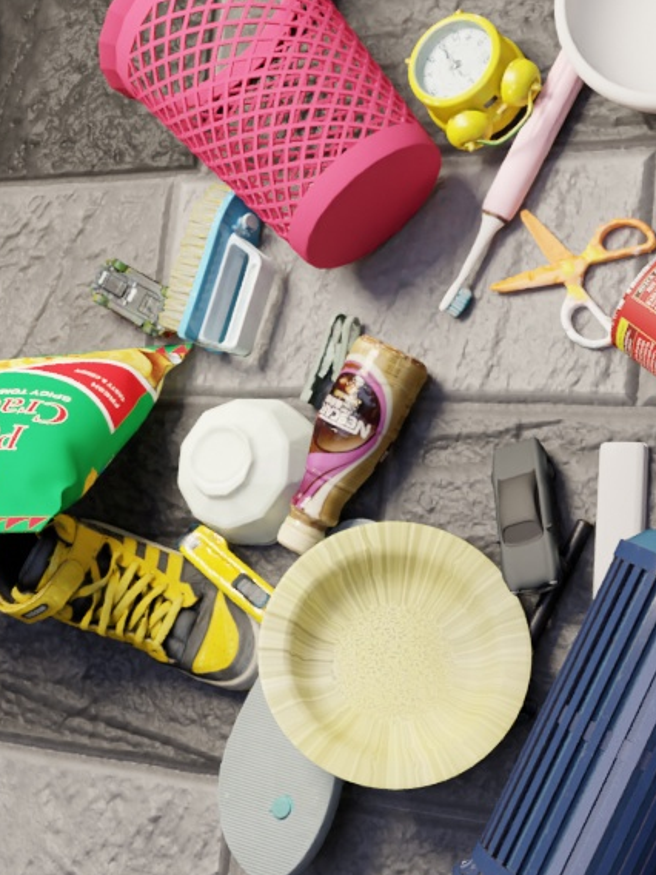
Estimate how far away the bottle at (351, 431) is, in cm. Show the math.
Edges: (396, 347), (291, 550)
Physical size across the line of sight ~ 16.8 cm
Apparent size = sqrt((396 - 291)**2 + (550 - 347)**2) = 229 px
Focal length ~ 1410 px
Distance from the camera = focal length * physical size / apparent size = 1410 * 16.8 / 229 = 103.4 cm
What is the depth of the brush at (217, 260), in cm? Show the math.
Edges: (232, 191), (183, 340)
Physical size across the line of sight ~ 12.4 cm
Apparent size = sqrt((232 - 183)**2 + (340 - 191)**2) = 157 px
Distance from the camera = focal length * physical size / apparent size = 1410 * 12.4 / 157 = 111.4 cm
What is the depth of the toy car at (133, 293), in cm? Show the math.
Edges: (92, 283), (167, 330)
Physical size across the line of sight ~ 7.3 cm
Apparent size = sqrt((167 - 92)**2 + (330 - 283)**2) = 89 px
Distance from the camera = focal length * physical size / apparent size = 1410 * 7.3 / 89 = 115.7 cm
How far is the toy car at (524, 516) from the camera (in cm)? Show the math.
Edges: (520, 439), (537, 592)
Physical size across the line of sight ~ 10.7 cm
Apparent size = sqrt((537 - 520)**2 + (592 - 439)**2) = 154 px
Distance from the camera = focal length * physical size / apparent size = 1410 * 10.7 / 154 = 98.0 cm
